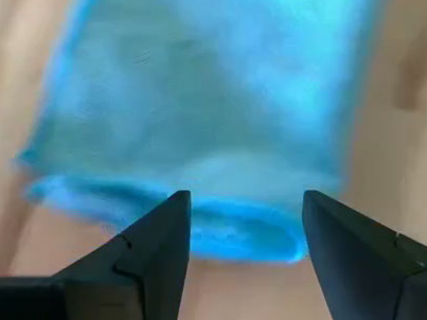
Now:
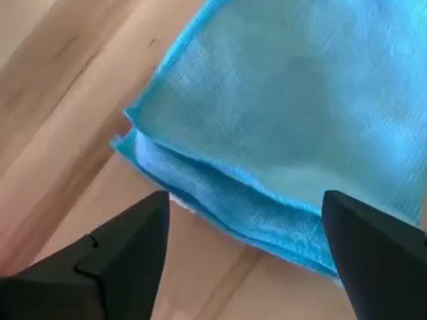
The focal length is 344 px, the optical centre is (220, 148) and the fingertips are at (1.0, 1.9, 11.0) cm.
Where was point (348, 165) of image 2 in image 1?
[257, 140]
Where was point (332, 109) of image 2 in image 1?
[227, 86]
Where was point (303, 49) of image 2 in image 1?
[183, 31]
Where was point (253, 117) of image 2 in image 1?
[150, 121]
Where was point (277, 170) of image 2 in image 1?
[188, 169]
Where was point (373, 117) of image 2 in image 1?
[270, 80]
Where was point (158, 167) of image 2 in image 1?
[76, 201]
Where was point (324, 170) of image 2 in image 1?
[234, 152]
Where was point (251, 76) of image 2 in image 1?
[136, 79]
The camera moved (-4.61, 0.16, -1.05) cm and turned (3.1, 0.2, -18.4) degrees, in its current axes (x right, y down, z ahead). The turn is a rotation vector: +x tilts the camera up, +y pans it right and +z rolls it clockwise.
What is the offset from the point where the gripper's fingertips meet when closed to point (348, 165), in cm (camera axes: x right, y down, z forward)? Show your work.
Match in image 1: (257, 140)
Lens distortion: small
Without the rotation = (257, 140) rotated by (-3.1, -0.2, 18.4) degrees = (254, 170)
Disparity in x = 254 - 348 = -94 px
Pixels from centre = 254 - 220 = 34 px
Depth = (focal length × move right - pixels from centre × move ahead) / disparity = (344 × (-4.61) - 34 × (-1.05)) / (-94) = (-1585.84 - (-35.7)) / (-94) = -1550.14 / (-94) = 16.5 cm
Right of the camera = (x - centre x) × depth / focal length = (348 - 220) × 16.5 / 344 = 6.1 cm
Down from the camera = (y - centre y) × depth / focal length = (165 - 148) × 16.5 / 344 = 0.8 cm
From the fingertips = (right, down, depth) - fingertips = (6.1, 0.8, 16.5) - (1.0, 1.9, 11.0) = (5.1, -1.1, 5.5) cm
If I closed now, would that point be between the fingertips? no
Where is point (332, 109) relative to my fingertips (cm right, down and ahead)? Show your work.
Match in image 1: (227, 86)
Lens distortion: small
Without the rotation = (227, 86) rotated by (-3.1, -0.2, 18.4) degrees = (242, 110)
Disparity in x = 242 - 332 = -90 px
Pixels from centre = 242 - 220 = 22 px
Depth = (focal length × move right - pixels from centre × move ahead) / disparity = (344 × (-4.61) - 22 × (-1.05)) / (-90) = (-1585.84 - (-23.1)) / (-90) = -1562.74 / (-90) = 17.4 cm
Right of the camera = (x - centre x) × depth / focal length = (332 - 220) × 17.4 / 344 = 5.7 cm
Down from the camera = (y - centre y) × depth / focal length = (109 - 148) × 17.4 / 344 = -2.0 cm
From the fingertips = (right, down, depth) - fingertips = (5.7, -2.0, 17.4) - (1.0, 1.9, 11.0) = (4.7, -3.9, 6.4) cm
If I closed now, would that point be between the fingertips? no
